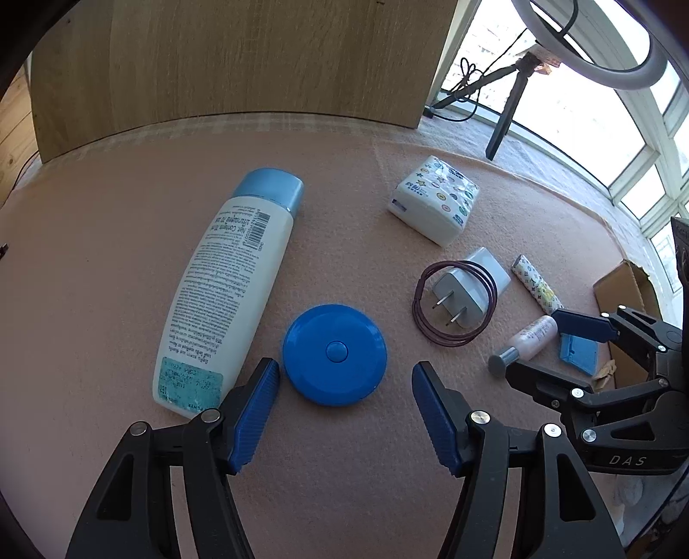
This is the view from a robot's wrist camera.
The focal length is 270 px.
Of the two, the light blue cap at 270,188 and pixel 268,507, the farther is the light blue cap at 270,188.
The round blue disc at 334,355 sits 118 millimetres from the camera.
The estimated depth of pixel 232,307 from the camera is 107 millimetres.
Of pixel 209,299 and pixel 162,256, the more distant from the viewpoint is pixel 162,256.
The round blue disc at 334,355 lies at a distance from the light blue cap at 270,188 of about 98 millimetres.
Pixel 193,265 is at a depth of 113 millimetres.
